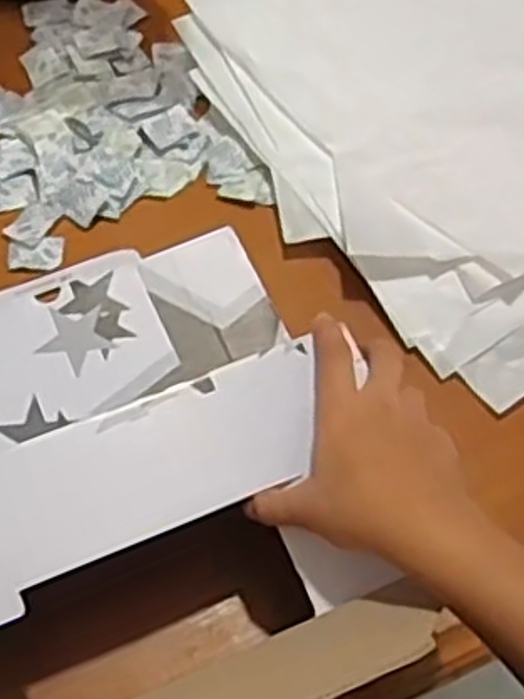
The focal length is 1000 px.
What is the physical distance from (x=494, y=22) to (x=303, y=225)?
9.91 inches

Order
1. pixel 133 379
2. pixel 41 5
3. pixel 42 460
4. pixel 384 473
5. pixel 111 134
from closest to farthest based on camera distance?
1. pixel 384 473
2. pixel 42 460
3. pixel 133 379
4. pixel 111 134
5. pixel 41 5

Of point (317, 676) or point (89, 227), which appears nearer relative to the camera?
point (317, 676)

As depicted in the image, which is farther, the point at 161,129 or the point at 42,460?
the point at 161,129

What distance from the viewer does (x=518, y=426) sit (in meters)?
0.667

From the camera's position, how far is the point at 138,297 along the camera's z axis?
688 mm

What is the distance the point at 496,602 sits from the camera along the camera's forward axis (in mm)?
437

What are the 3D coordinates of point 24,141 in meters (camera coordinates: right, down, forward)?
(-0.179, -0.156, 0.740)

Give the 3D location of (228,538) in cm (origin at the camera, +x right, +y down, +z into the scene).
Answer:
(-2.0, 11.3, 59.7)

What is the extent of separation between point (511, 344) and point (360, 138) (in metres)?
0.192

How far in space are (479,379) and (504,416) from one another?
2.9 centimetres

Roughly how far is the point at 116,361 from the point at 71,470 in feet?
0.489

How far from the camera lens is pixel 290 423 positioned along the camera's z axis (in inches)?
21.38

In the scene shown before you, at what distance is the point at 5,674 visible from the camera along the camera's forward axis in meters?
0.565

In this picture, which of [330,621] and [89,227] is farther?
[89,227]

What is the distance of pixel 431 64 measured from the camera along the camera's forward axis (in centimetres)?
78.6

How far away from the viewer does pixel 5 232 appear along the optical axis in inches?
28.00

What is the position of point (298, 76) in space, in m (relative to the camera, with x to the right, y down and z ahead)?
(0.028, -0.209, 0.766)

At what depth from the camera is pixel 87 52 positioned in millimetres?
779

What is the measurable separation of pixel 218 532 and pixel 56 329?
18.4cm

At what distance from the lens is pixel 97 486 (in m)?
0.530

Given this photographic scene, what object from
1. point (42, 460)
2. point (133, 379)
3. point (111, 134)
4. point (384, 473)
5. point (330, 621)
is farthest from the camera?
point (111, 134)

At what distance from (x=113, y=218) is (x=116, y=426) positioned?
22.6 centimetres
